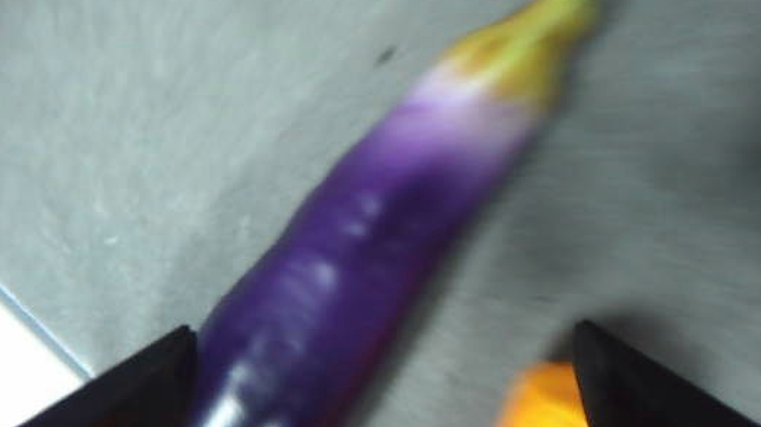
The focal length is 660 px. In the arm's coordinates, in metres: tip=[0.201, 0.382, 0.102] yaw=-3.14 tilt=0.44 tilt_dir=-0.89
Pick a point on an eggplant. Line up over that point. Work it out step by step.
Eggplant: pixel (293, 342)
Where the gripper would land: (458, 280)
Error right in the picture: about -0.040 m
Error up in the picture: about -0.015 m
Picture right, in the arm's axes = (cos(yaw), sin(yaw)) = (cos(-3.14), sin(-3.14)) = (-1.000, -0.002)
Picture up, in the arm's axes = (-sin(yaw), cos(yaw)) = (0.002, -1.000)
Move = error right * picture right + error up * picture up = -0.040 * (-1.000, -0.002) + (-0.015) * (0.002, -1.000) = (0.040, 0.015) m
New position = tip + move = (0.201, 0.382) + (0.040, 0.015) = (0.241, 0.397) m
Distance to move = sqrt(0.040^2 + 0.015^2) = 0.043 m
Already lined up (within 0.02 m)? 0.043 >= 0.02, so no
